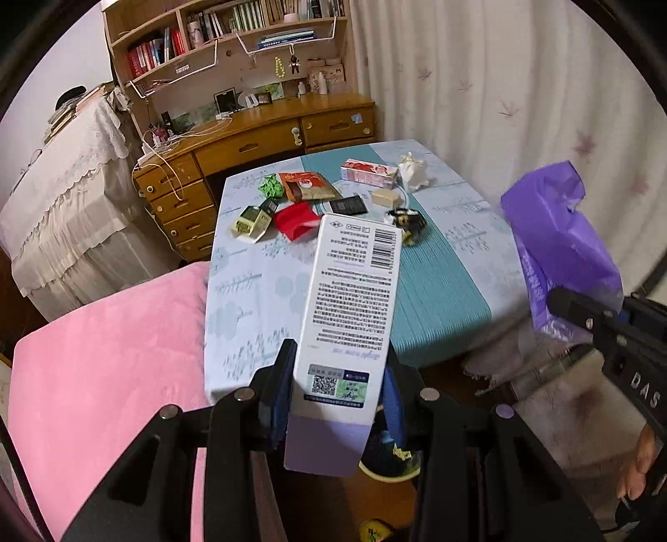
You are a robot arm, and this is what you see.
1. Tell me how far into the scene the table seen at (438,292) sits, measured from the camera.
39.2cm.
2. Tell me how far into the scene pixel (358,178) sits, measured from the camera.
59.3cm.
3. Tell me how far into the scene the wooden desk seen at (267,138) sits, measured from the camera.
95.0cm.
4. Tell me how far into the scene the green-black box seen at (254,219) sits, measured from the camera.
52.1cm.
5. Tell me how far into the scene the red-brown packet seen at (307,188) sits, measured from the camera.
55.4cm.
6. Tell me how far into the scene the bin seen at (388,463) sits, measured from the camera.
68.5cm.
